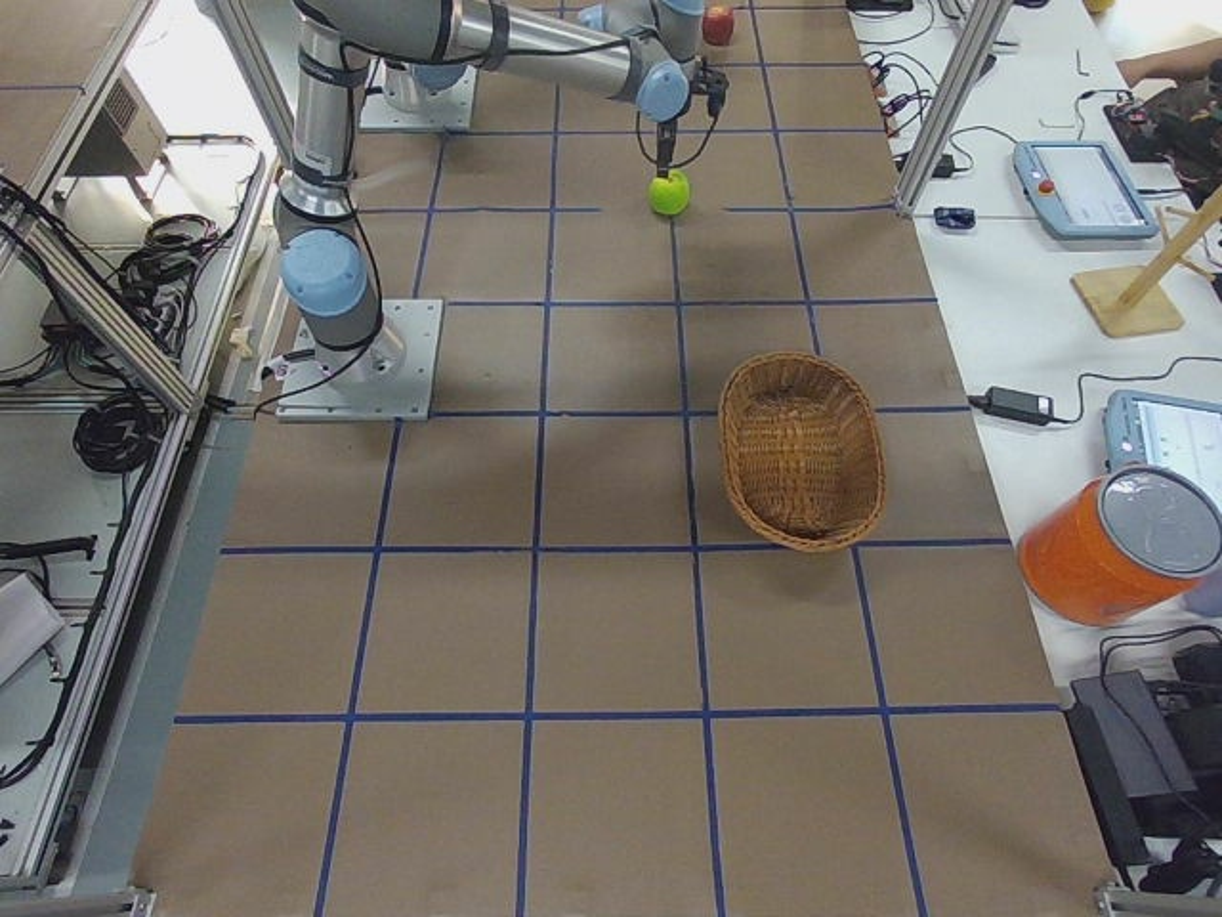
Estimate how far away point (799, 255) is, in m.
1.357
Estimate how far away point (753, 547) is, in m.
1.061
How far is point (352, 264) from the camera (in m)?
1.035
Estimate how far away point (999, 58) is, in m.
1.788
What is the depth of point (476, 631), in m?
1.003
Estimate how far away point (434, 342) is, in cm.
125.1
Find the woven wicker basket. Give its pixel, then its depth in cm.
(802, 446), 112.7 cm
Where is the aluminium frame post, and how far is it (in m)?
(978, 41), 1.101 m
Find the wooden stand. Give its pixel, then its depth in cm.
(1123, 300), 137.1 cm
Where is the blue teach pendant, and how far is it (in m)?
(1075, 190), 1.518 m
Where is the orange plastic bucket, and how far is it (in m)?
(1104, 551), 0.936 m
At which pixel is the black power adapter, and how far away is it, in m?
(1032, 405), 1.247 m
